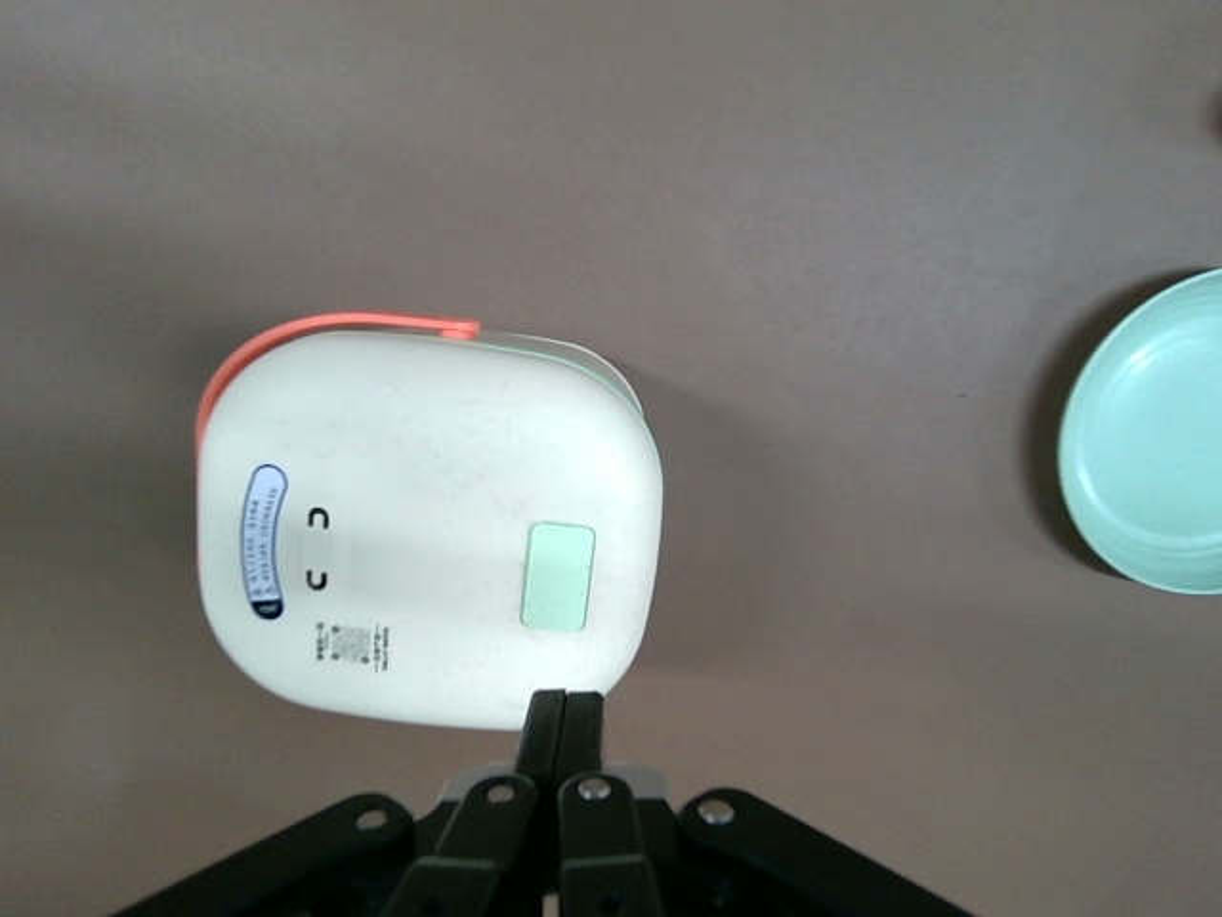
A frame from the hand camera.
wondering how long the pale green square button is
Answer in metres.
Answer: 0.043
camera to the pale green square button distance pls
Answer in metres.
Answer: 0.285
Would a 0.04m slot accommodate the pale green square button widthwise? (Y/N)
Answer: Y.
